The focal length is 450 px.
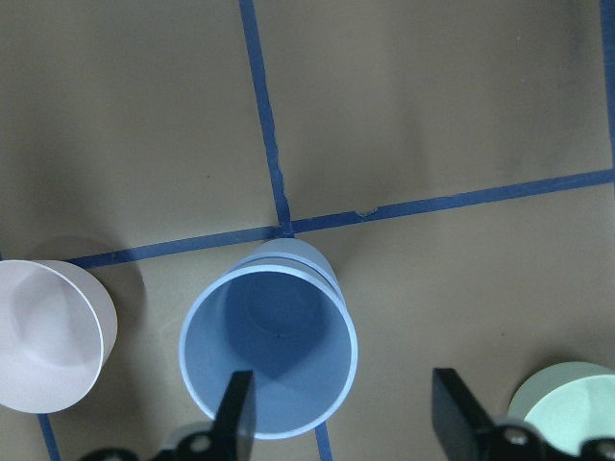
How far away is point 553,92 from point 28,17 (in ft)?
1.250

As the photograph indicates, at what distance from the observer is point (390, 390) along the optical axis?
14.07 inches

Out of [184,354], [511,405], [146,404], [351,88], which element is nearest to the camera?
[184,354]

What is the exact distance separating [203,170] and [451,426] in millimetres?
259

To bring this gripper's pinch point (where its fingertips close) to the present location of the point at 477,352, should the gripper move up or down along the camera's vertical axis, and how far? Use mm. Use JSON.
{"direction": "down", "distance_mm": 37}

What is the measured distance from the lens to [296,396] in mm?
237

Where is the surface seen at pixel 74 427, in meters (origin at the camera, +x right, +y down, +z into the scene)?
(-0.203, 0.170, 0.383)

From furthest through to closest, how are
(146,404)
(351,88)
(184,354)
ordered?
1. (146,404)
2. (351,88)
3. (184,354)

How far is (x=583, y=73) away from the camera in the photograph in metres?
0.306

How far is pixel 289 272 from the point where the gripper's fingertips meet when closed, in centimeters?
6.4

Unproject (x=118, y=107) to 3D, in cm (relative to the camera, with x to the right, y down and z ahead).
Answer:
(-14.2, -9.2, 33.3)

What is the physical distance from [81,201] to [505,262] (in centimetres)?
32.7

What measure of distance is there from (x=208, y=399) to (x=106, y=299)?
16.8 cm

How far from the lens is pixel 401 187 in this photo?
329 millimetres

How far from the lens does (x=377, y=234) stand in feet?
1.102

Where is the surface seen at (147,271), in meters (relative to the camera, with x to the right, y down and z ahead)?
(-0.128, 0.032, 0.353)

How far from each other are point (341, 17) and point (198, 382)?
0.830ft

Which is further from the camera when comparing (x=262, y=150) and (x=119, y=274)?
(x=119, y=274)

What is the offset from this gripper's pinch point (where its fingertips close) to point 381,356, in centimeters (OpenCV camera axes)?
(4.5, 4.2, 19.3)

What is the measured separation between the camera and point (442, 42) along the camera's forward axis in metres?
0.309

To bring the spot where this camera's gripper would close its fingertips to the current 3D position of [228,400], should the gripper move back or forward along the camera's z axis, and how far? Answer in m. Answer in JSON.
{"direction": "back", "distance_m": 0.028}

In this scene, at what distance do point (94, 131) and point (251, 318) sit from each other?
0.184 meters

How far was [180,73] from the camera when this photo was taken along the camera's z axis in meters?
0.325

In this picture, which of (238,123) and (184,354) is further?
(238,123)

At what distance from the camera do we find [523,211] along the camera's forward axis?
1.068 ft

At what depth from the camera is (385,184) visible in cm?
32.9

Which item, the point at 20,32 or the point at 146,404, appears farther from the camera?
the point at 146,404
